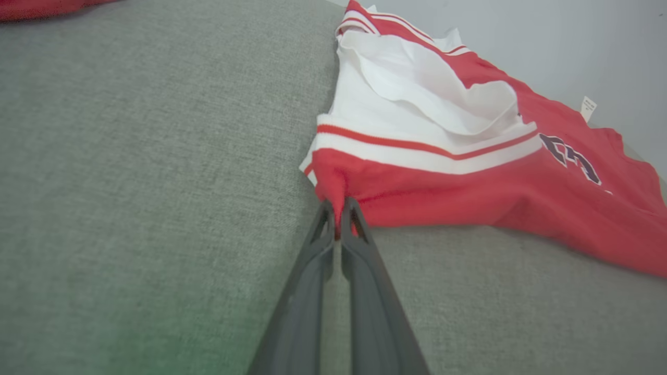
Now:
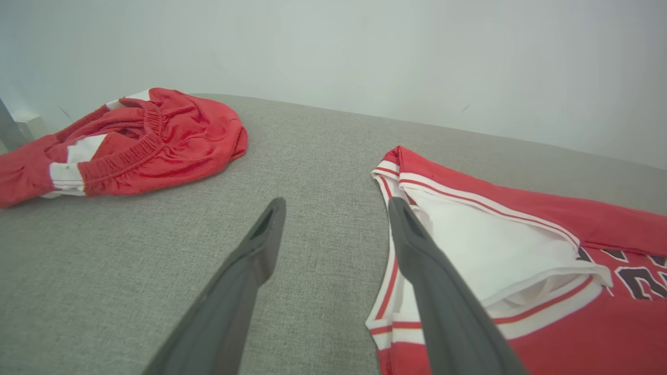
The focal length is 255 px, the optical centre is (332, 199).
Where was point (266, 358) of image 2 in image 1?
[96, 328]
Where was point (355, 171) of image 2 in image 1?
[303, 57]
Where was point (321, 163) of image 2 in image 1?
[253, 35]
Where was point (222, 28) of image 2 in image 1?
out of view
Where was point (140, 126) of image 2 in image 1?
out of view
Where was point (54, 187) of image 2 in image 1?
out of view
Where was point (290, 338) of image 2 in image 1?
[147, 295]
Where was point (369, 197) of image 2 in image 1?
[318, 94]
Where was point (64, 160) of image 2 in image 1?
out of view
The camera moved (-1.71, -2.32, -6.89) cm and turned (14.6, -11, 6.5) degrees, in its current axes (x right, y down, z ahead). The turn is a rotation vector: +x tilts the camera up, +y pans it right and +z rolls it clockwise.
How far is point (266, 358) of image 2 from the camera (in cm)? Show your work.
In image 1: (96, 328)
Lens distortion: too large to triangulate
Estimated depth ~ 14.7 cm
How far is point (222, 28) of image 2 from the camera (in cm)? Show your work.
In image 1: out of view, so can't triangulate
Estimated depth ~ 52.3 cm
